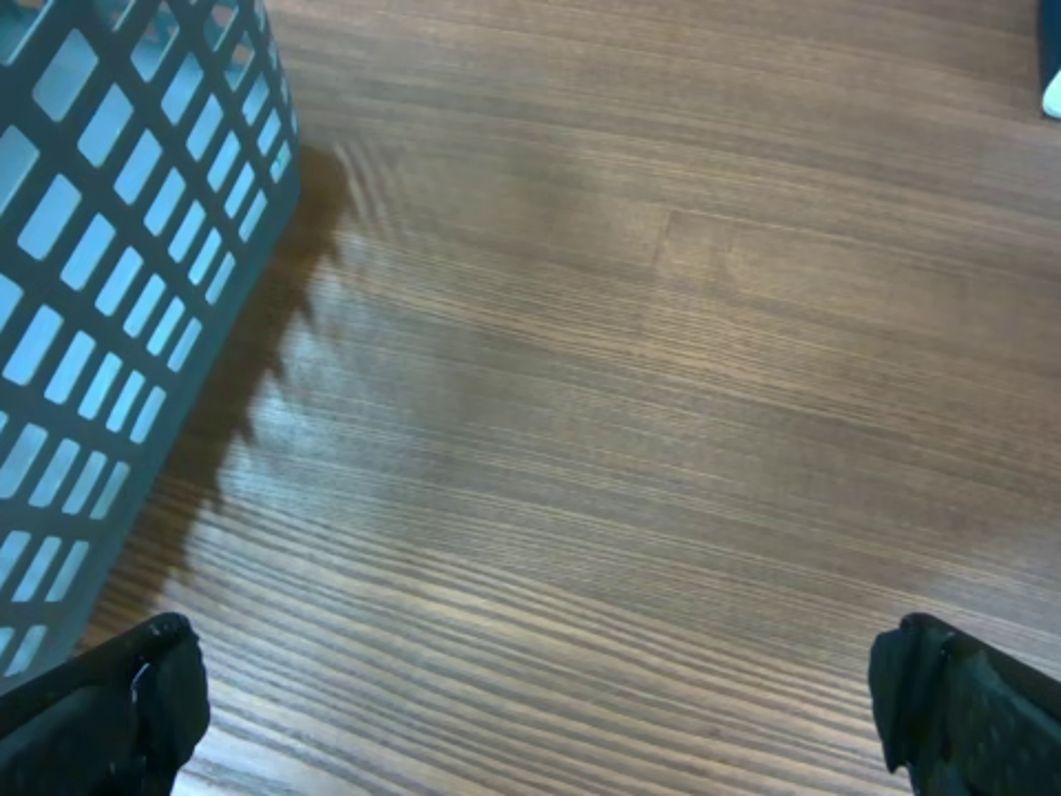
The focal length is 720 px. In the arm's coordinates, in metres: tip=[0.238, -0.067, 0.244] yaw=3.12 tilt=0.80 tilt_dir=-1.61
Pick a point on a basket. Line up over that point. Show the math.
Basket: at (69, 129)
Going straight down, the gripper lands at: (540, 655)
Error right in the picture ≈ -0.147 m
Error up in the picture ≈ 0.151 m
Picture right, in the arm's axes = (cos(yaw), sin(yaw)) = (cos(3.12), sin(3.12)) = (-1.000, 0.022)
Picture up, in the arm's axes = (-sin(yaw), cos(yaw)) = (-0.022, -1.000)
Move = error right * picture right + error up * picture up = -0.147 * (-1.000, 0.022) + 0.151 * (-0.022, -1.000) = (0.144, -0.154) m
New position = tip + move = (0.238, -0.067) + (0.144, -0.154) = (0.382, -0.221) m
Length of the move = sqrt(0.144^2 + (-0.154)^2) = 0.211 m
Lined up before the move (within 0.02 m)? 0.211 >= 0.02, so no
